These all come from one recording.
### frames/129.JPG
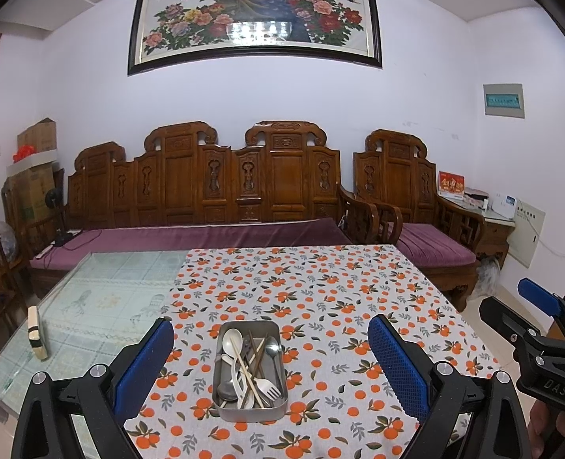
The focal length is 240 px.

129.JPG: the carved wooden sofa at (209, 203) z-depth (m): 1.5
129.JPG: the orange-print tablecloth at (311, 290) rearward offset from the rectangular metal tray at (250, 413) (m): 0.4
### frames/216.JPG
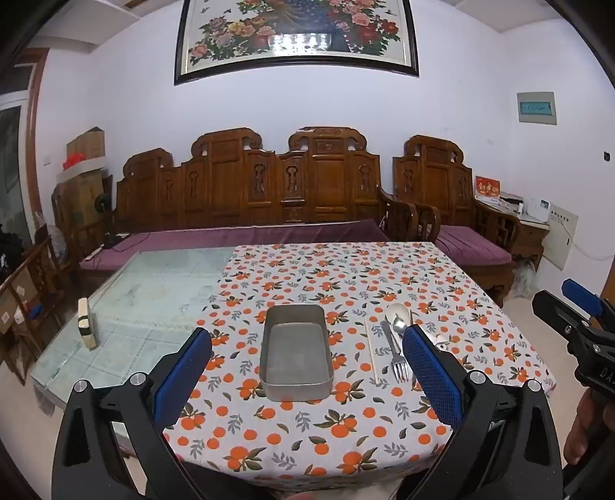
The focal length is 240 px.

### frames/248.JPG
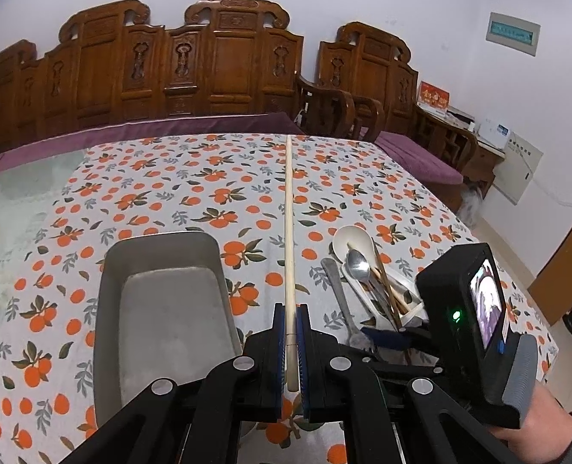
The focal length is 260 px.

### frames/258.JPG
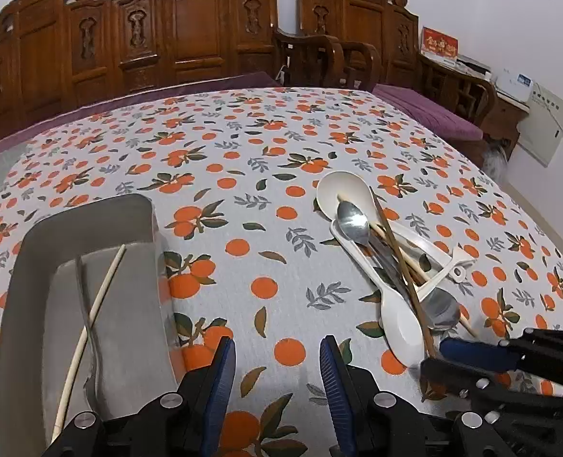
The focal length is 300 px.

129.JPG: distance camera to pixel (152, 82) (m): 1.3
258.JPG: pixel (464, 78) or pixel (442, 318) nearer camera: pixel (442, 318)
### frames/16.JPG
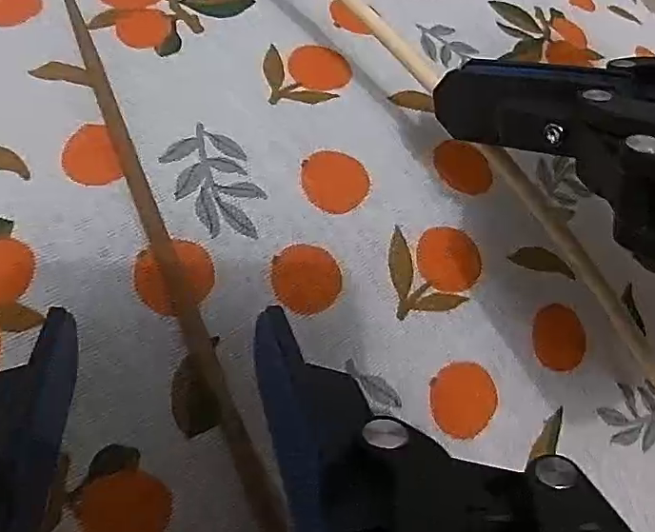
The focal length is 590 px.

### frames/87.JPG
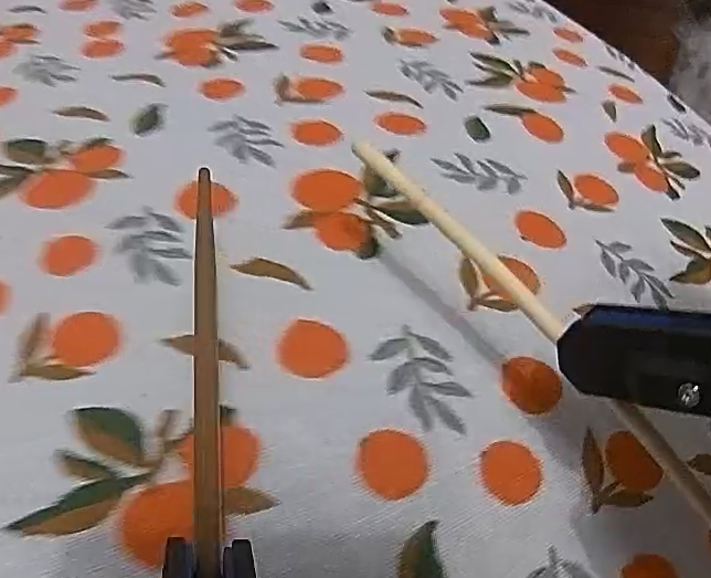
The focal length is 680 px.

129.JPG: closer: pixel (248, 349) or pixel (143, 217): pixel (248, 349)
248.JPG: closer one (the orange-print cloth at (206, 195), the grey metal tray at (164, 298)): grey metal tray
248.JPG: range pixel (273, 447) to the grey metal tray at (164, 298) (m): 0.2
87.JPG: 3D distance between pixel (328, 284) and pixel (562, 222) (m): 0.1
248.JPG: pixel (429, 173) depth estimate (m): 1.0
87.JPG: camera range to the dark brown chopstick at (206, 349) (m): 0.2
